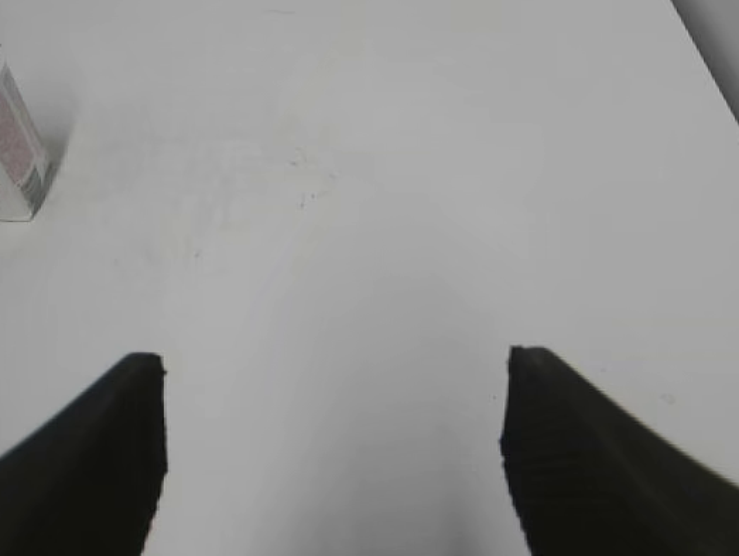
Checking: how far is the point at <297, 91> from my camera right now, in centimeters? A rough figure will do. 52 cm
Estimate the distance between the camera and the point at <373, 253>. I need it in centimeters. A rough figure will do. 43 cm
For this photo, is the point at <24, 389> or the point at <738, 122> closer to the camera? The point at <24, 389>
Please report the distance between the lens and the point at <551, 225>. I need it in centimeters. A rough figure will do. 45 cm
